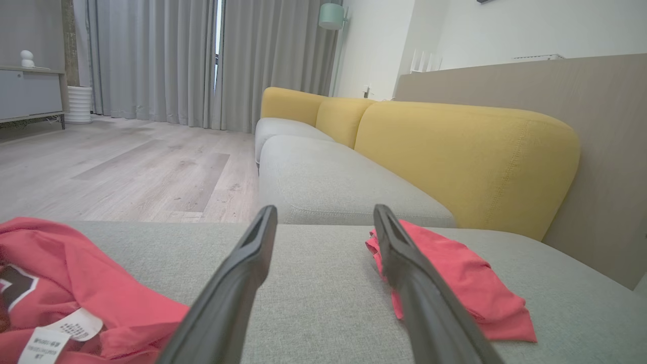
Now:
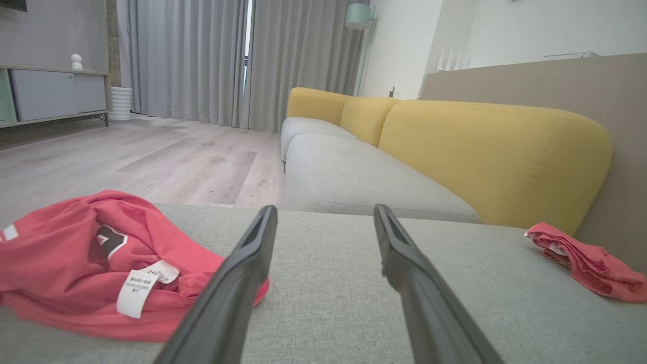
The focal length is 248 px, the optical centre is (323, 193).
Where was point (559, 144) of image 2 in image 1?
[530, 145]
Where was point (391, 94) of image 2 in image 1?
[366, 95]
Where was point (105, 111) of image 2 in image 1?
[61, 112]
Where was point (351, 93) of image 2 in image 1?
[326, 93]
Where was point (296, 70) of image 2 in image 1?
[269, 69]
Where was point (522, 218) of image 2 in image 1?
[497, 220]
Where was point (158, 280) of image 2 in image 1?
[73, 338]
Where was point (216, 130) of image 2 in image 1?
[185, 132]
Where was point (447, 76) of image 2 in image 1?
[420, 77]
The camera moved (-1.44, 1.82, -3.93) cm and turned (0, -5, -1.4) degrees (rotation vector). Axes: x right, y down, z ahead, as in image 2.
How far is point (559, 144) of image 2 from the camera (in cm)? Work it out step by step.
Match in image 1: (530, 145)
Lens distortion: too large to triangulate
Estimated depth ≈ 65.4 cm
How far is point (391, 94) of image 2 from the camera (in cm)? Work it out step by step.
Match in image 1: (366, 95)
Lens distortion: small
Without the rotation = (366, 95) rotated by (0, 5, 1.4) degrees = (391, 94)
Parallax in x = 391 - 391 = 0 px, too small to triangulate
Estimated depth ≈ 231.6 cm
